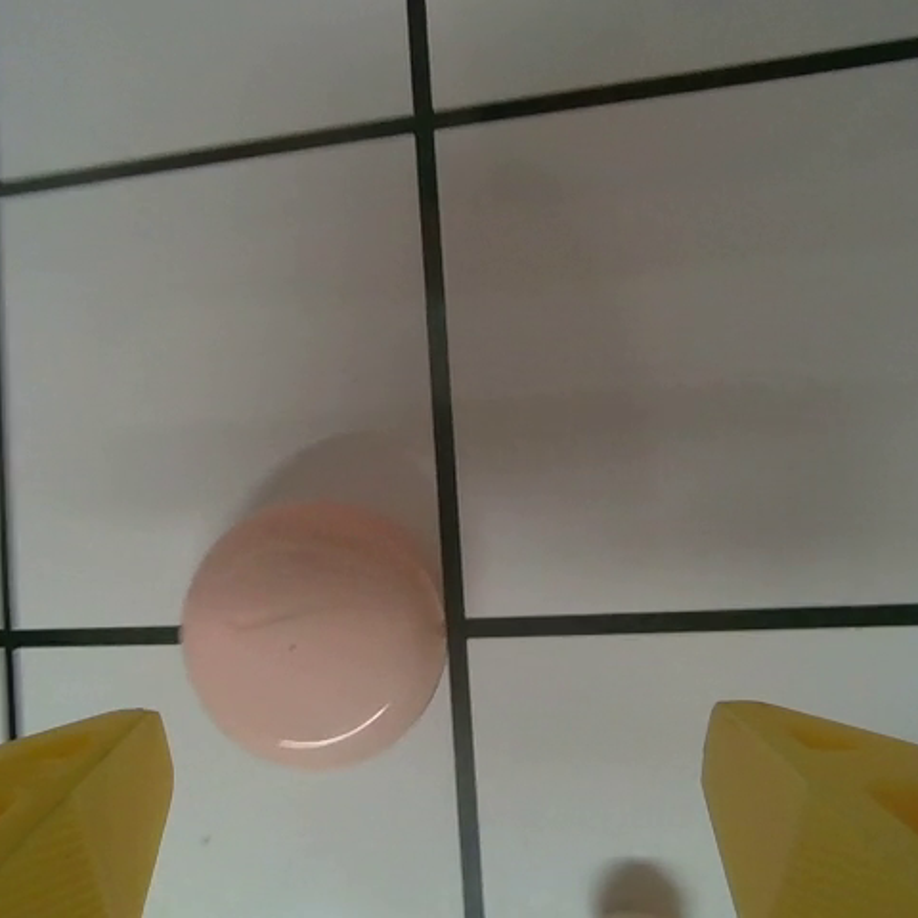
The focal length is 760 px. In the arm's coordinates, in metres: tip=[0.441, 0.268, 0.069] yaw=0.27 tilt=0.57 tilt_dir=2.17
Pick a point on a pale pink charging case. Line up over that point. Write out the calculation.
Pale pink charging case: at (314, 633)
Going straight down, the gripper lands at: (488, 666)
Offset right in the picture ≈ -0.027 m
Offset up in the picture ≈ 0.010 m
Picture right, in the arm's axes = (cos(yaw), sin(yaw)) = (cos(0.27), sin(0.27)) = (0.964, 0.267)
Picture up, in the arm's axes = (-sin(yaw), cos(yaw)) = (-0.267, 0.964)
Move = offset right × picture right + offset up × picture up = -0.027 × (0.964, 0.267) + 0.010 × (-0.267, 0.964) = (-0.029, 0.002) m
Target = tip + move = (0.441, 0.268) + (-0.029, 0.002) = (0.412, 0.270) m
Distance to move = √((-0.029)² + 0.002²) = 0.029 m
Lined up to begin with (within 0.02 m)? 0.029 ≥ 0.02, so no
